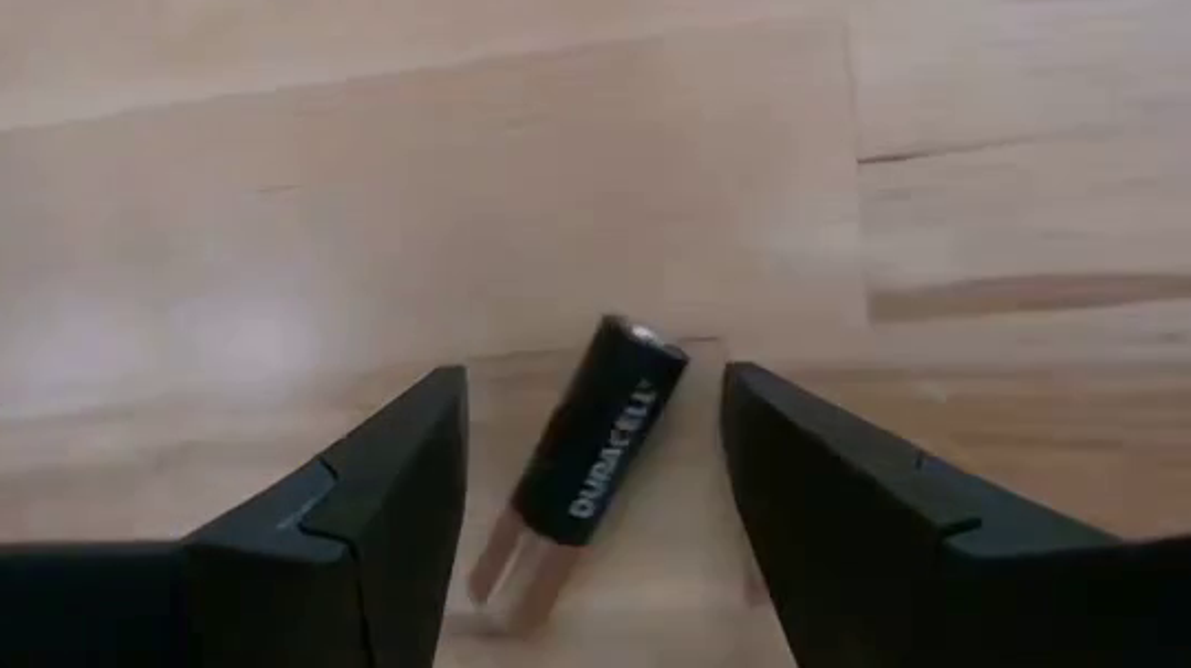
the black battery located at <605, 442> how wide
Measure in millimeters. 14
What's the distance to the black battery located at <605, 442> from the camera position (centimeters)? 11.1
